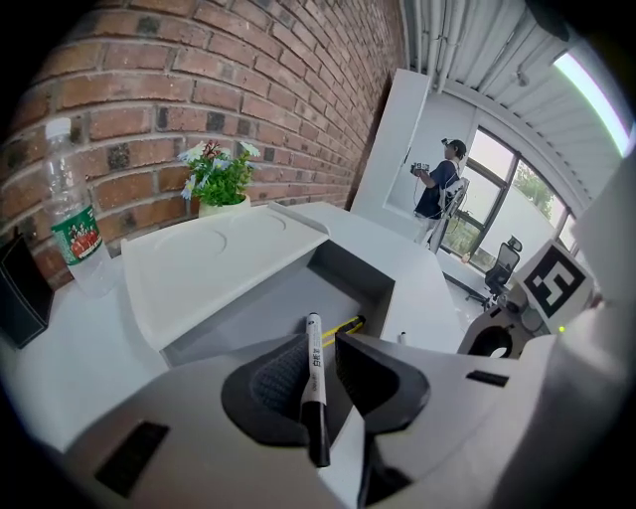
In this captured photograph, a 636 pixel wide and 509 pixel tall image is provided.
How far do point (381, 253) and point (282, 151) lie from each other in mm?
444

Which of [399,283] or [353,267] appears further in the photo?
[399,283]

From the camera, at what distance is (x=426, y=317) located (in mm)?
239

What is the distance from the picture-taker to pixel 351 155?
0.840 metres

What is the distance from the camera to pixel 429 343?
19.1 centimetres

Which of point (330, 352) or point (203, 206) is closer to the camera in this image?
point (330, 352)

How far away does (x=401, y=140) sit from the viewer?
797mm

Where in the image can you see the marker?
[315,367]

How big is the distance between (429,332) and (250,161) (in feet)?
1.835

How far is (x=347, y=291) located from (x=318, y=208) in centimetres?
47.8

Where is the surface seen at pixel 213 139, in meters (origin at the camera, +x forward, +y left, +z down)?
(0.228, 0.225, -0.259)

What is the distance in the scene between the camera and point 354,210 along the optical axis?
3.846 feet

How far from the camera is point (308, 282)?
9.01 inches

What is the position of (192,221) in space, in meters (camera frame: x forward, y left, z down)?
(0.159, 0.166, -0.052)

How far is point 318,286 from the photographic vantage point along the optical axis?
228 mm

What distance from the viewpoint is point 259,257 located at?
147mm

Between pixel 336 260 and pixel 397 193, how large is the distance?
7.189 feet

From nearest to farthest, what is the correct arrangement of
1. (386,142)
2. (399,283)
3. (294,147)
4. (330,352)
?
1. (330,352)
2. (399,283)
3. (294,147)
4. (386,142)
